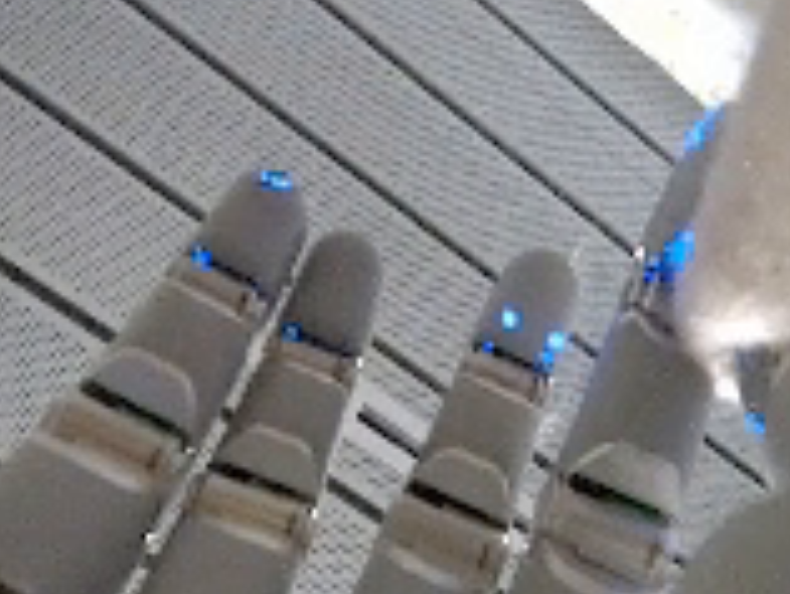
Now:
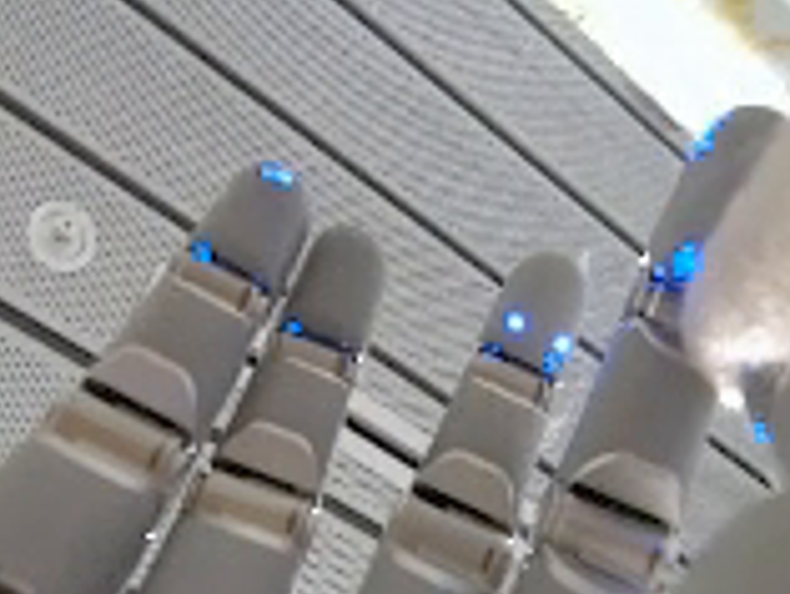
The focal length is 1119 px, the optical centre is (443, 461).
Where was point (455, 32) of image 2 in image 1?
[611, 181]
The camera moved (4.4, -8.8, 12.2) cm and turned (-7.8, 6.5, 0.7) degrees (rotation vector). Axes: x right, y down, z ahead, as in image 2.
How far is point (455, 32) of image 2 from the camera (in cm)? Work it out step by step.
Match in image 1: (611, 181)
Lens distortion: small, but non-square pixels can throw off triangulation
Depth by eye ≈ 164.2 cm
